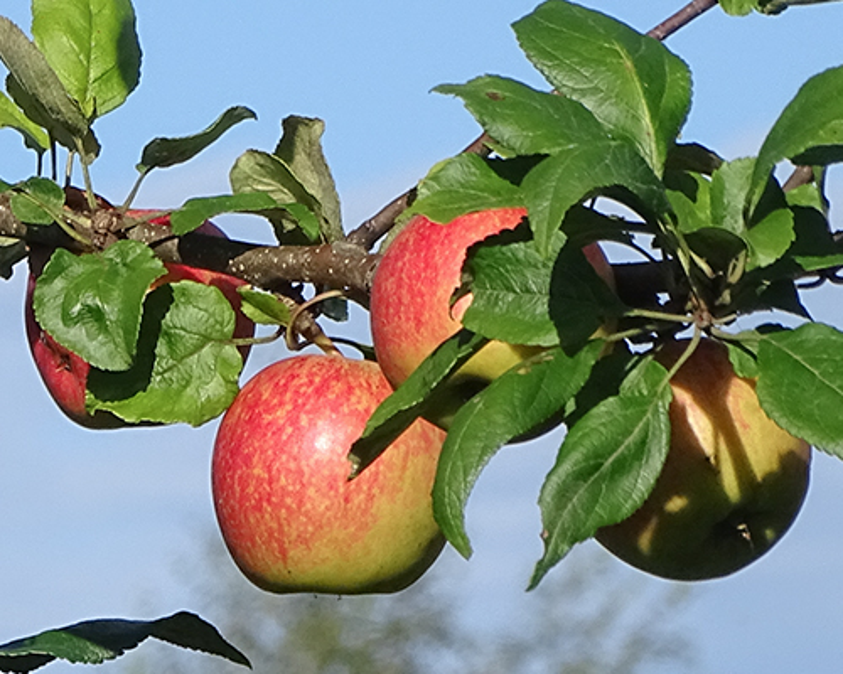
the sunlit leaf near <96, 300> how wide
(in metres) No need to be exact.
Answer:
0.04
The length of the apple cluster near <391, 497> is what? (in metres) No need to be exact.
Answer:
0.26
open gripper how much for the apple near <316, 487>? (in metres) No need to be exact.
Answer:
0.08
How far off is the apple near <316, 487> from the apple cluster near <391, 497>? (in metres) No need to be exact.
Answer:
0.03
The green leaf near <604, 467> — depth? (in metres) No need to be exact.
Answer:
0.60
